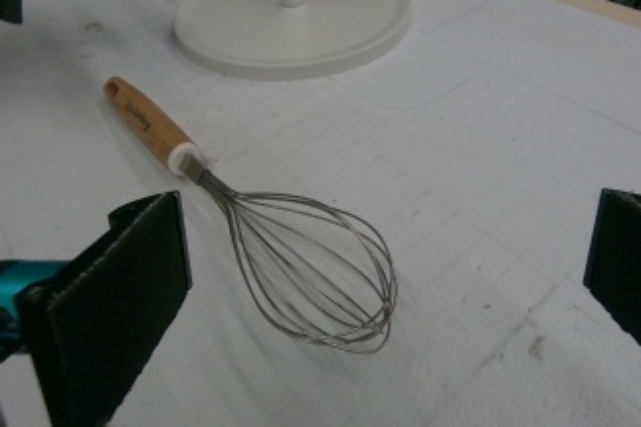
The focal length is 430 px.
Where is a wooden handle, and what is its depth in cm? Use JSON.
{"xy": [161, 135], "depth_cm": 24.4}
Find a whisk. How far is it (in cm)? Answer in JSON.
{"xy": [313, 254], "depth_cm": 21.2}
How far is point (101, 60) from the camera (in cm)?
35.1
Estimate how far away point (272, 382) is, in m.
0.17
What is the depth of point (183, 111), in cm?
29.7
